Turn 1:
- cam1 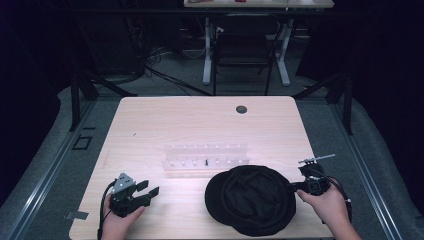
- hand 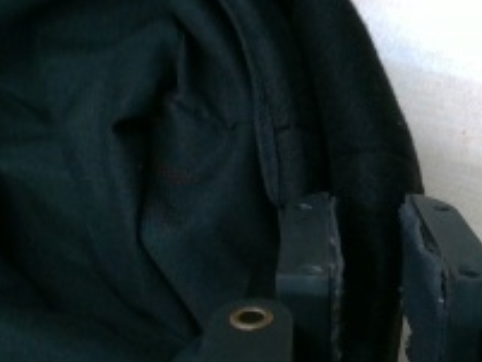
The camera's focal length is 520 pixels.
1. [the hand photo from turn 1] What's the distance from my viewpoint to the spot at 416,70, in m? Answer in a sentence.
From the lens, the spot at 416,70 is about 0.16m away.
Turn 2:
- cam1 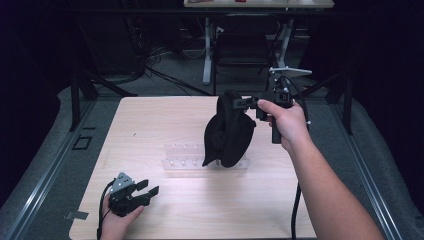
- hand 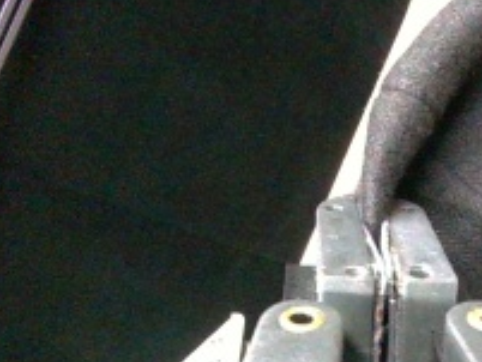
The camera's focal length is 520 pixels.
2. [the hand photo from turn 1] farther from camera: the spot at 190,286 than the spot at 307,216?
Yep
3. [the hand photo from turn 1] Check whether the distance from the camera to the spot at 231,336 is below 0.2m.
Yep
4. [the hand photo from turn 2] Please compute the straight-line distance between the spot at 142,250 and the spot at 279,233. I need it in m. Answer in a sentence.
Taking depth into account, the spot at 142,250 and the spot at 279,233 are 0.34m apart.
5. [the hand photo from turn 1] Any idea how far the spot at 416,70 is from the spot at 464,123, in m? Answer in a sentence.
The segment joining the spot at 416,70 and the spot at 464,123 has a length of 0.02m.
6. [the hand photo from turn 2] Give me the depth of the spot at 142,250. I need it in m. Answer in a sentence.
The spot at 142,250 sits 1.25m from the camera.
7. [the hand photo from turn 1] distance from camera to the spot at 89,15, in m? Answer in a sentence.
Measured from the camera, the spot at 89,15 is 0.19m away.
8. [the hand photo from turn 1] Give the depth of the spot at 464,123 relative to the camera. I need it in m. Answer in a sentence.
Looking through the camera, the spot at 464,123 is about 0.16m away.
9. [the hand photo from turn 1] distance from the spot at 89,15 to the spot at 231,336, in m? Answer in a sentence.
The real-world distance between the spot at 89,15 and the spot at 231,336 is approximately 0.15m.
